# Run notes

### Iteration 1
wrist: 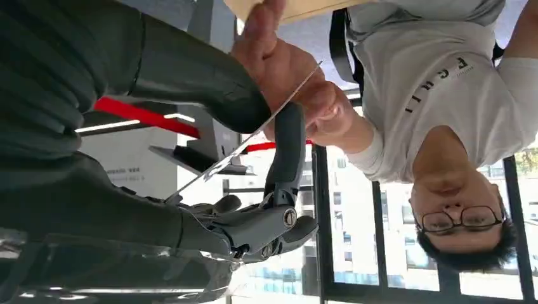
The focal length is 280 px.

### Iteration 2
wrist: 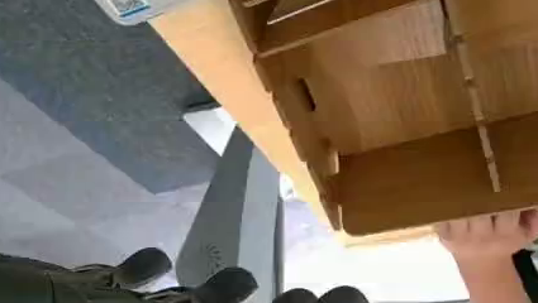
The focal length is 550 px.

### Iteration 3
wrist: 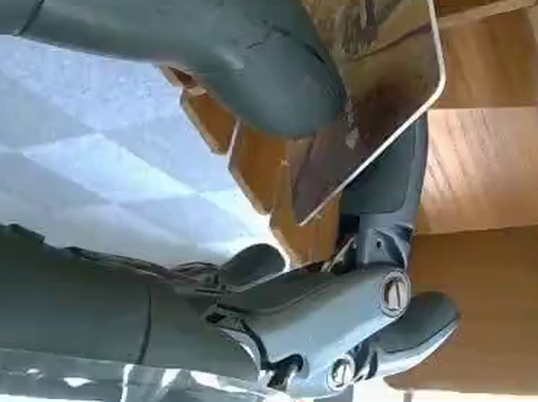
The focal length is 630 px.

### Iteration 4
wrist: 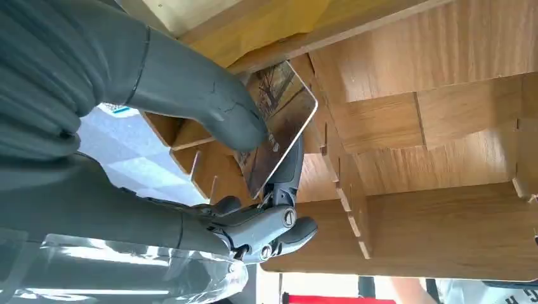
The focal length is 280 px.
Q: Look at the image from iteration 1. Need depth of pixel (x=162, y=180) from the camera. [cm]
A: Approximately 291 centimeters
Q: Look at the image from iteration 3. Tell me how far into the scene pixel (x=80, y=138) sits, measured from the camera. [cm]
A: Approximately 221 centimeters
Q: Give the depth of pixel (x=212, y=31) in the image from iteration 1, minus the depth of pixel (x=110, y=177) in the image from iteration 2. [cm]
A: -77 centimeters
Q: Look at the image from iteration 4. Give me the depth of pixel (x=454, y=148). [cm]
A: Approximately 19 centimeters
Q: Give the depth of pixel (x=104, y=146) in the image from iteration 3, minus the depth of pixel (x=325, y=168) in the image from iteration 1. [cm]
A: -106 centimeters
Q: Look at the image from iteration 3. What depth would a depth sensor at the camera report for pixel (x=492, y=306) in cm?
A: Approximately 22 centimeters
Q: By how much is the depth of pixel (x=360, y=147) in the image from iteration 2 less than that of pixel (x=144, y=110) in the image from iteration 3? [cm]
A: 156 centimeters
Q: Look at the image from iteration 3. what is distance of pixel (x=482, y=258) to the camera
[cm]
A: Approximately 23 centimeters
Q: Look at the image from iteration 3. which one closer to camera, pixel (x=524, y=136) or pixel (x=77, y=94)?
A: Pixel (x=524, y=136)
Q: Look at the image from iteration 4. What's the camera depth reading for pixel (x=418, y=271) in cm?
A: Approximately 18 centimeters
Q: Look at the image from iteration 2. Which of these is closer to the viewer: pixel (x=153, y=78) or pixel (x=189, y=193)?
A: Pixel (x=153, y=78)
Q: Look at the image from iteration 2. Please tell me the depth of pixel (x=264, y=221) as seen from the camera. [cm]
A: Approximately 158 centimeters
